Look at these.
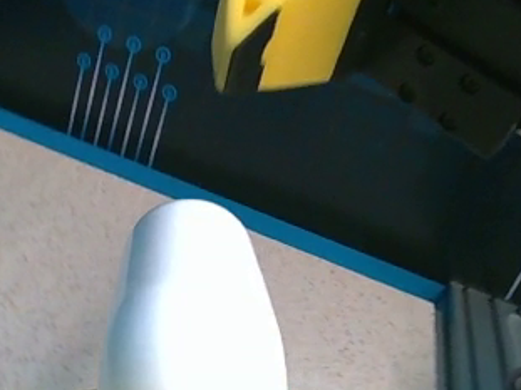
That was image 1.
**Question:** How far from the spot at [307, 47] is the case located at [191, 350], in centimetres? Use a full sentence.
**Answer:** A straight line from the case located at [191, 350] to the spot at [307, 47] would be 12.6 centimetres long.

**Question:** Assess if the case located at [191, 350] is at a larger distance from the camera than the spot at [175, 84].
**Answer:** No

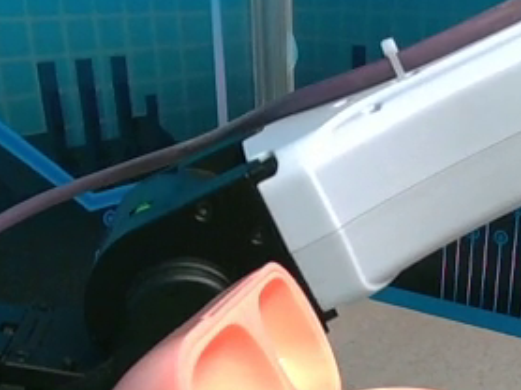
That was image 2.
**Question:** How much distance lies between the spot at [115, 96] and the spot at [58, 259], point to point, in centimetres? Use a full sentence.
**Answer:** Between the spot at [115, 96] and the spot at [58, 259], the distance is 18.4 centimetres.

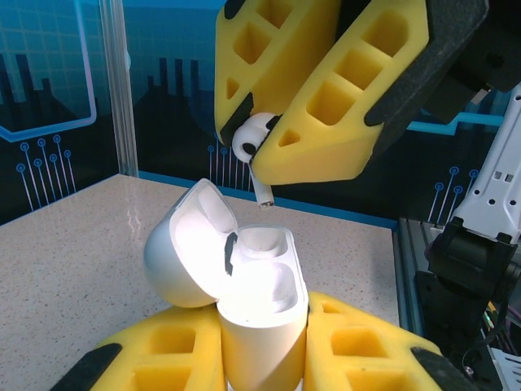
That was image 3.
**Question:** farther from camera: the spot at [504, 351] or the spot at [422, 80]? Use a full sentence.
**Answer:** Comparing the spot at [422, 80] and the spot at [504, 351], the more distant object is the spot at [504, 351].

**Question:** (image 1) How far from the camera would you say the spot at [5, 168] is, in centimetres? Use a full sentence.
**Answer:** The camera sees the spot at [5, 168] at a depth of 65.4 centimetres.

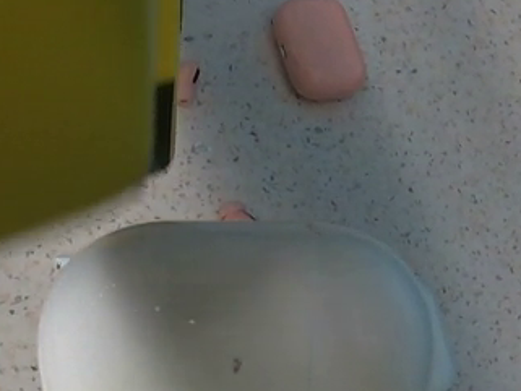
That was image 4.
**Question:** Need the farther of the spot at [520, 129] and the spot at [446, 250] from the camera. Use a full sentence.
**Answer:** Between the spot at [520, 129] and the spot at [446, 250], the greater distance from the camera belongs to the spot at [520, 129].

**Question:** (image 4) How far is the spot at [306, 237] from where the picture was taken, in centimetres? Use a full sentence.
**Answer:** By my estimate, the spot at [306, 237] is 6.7 centimetres from the camera.

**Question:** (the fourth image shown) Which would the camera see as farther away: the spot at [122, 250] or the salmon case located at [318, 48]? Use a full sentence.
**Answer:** Of the spot at [122, 250] and the salmon case located at [318, 48], the one with the larger depth is the salmon case located at [318, 48].

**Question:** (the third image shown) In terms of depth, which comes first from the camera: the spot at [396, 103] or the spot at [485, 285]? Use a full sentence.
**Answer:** Between the spot at [396, 103] and the spot at [485, 285], the one that comes first in depth is the spot at [396, 103].

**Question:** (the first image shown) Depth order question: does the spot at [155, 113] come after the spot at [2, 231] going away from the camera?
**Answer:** Yes

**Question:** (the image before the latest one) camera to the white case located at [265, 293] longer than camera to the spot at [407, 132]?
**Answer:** No

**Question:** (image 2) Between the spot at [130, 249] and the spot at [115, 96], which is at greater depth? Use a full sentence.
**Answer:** For the spot at [130, 249] versus the spot at [115, 96], the deeper object is the spot at [115, 96].

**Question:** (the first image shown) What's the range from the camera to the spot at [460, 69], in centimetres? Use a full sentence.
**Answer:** The camera's distance to the spot at [460, 69] comes out to 20.0 centimetres.

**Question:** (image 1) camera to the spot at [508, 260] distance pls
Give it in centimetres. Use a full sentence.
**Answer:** The spot at [508, 260] has a depth from the camera of 72.3 centimetres.

